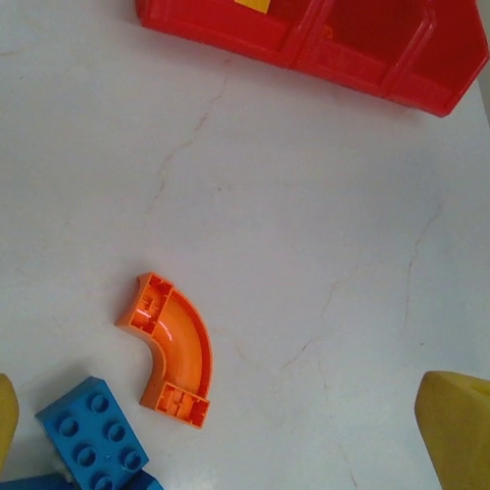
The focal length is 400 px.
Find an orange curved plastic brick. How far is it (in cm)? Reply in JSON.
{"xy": [161, 316], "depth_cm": 22.2}
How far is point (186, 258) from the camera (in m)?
0.251
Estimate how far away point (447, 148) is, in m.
0.487
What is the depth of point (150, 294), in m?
0.218
